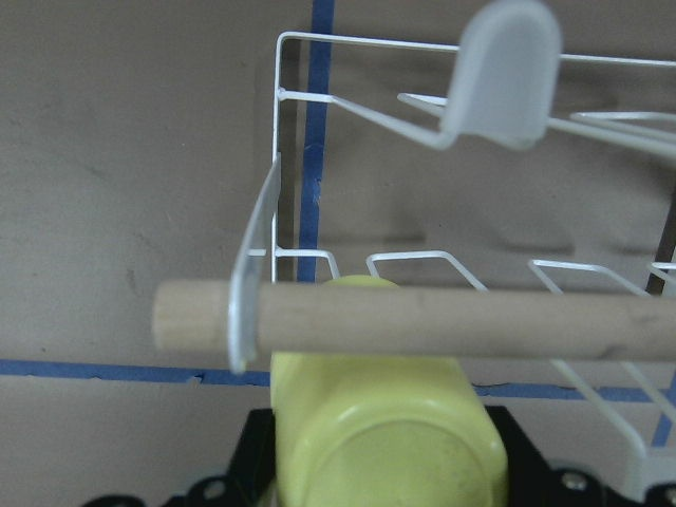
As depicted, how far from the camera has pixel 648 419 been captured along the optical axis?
1.024ft

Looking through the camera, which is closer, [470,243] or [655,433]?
[470,243]

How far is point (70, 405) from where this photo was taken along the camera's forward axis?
28.4cm

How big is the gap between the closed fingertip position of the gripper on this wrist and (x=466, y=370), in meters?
0.148

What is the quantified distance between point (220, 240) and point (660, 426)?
0.982ft

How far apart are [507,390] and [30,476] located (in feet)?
0.971

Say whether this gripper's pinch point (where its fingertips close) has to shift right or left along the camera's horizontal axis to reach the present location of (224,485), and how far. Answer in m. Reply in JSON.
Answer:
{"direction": "left", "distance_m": 0.037}

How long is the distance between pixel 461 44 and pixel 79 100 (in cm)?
18.5

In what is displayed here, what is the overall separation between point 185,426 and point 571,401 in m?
0.237

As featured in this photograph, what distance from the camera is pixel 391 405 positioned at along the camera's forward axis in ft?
0.383

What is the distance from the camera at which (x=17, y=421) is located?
0.286m

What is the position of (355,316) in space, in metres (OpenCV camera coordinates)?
(0.003, 0.011, 0.088)

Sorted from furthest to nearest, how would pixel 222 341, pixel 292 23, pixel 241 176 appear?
pixel 241 176, pixel 292 23, pixel 222 341

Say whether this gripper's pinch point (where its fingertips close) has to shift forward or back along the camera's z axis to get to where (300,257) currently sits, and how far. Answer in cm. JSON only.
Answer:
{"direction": "forward", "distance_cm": 10.4}

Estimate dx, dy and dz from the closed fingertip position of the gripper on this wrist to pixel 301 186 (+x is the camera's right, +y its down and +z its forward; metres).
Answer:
(-0.032, -0.092, 0.092)

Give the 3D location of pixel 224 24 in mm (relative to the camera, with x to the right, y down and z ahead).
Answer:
(-54, -107, 229)

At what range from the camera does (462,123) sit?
0.095 metres

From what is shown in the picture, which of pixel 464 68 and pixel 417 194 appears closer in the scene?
pixel 464 68

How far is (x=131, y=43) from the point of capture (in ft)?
0.753

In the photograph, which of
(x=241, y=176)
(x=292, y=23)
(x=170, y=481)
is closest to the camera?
(x=292, y=23)

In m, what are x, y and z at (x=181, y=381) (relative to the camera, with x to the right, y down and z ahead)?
(-0.092, 0.074, 0.284)

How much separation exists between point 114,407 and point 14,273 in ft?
0.307

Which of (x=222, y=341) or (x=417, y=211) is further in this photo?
(x=417, y=211)

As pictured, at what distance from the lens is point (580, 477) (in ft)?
0.351

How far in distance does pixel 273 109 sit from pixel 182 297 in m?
0.173

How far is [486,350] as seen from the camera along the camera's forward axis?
0.092 metres

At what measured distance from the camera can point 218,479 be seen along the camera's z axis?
0.363ft
